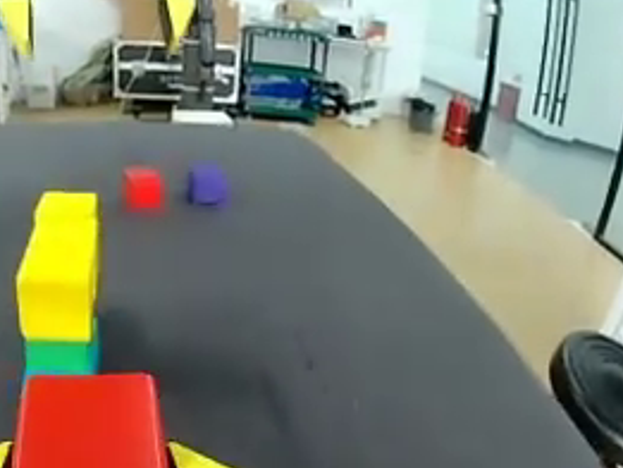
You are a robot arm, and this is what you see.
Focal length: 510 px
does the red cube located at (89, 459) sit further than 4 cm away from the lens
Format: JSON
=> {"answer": true}
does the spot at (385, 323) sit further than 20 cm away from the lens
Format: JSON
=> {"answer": true}
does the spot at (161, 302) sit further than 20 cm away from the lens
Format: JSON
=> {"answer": true}
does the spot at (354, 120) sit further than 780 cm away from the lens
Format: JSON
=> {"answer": false}
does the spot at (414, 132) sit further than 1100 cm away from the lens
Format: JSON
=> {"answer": false}
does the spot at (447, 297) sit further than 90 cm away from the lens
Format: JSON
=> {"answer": false}
